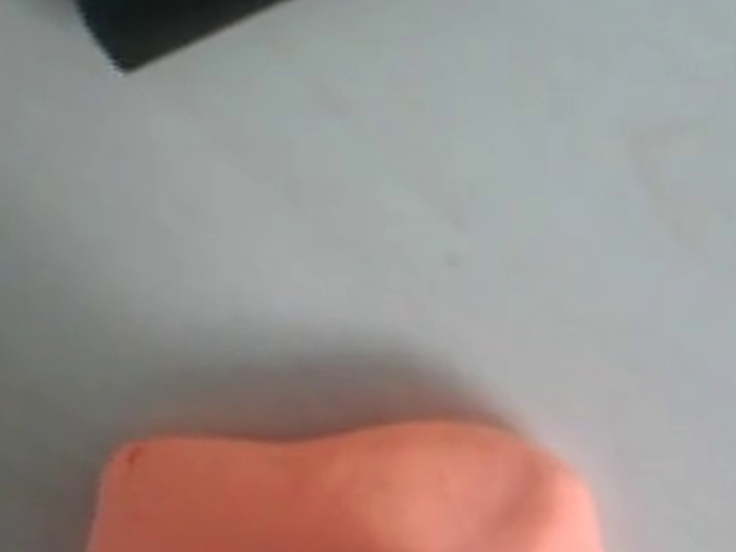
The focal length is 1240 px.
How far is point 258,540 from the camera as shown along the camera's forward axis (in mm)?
112

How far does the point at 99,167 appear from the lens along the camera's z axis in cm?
11.9

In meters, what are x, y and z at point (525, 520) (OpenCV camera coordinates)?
(0.014, 0.022, 0.112)

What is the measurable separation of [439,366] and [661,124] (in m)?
0.031

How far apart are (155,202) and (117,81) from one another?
0.039ft

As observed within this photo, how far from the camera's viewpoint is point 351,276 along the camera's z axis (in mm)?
122

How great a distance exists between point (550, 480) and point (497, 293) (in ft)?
0.063

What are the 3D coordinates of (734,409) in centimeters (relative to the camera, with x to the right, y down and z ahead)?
(3.6, 1.3, 12.6)

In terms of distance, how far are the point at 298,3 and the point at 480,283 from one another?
0.032m

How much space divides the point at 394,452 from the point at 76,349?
0.112 feet

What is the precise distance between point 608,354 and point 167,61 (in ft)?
0.169

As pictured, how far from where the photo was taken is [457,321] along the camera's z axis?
123mm

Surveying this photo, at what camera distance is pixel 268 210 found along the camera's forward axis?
4.75 inches

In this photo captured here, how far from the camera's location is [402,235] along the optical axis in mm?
121

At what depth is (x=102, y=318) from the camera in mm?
122

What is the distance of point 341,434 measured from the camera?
125 millimetres

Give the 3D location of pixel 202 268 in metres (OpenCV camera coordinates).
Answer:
(-0.016, -0.001, 0.122)

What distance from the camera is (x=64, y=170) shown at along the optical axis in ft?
0.391
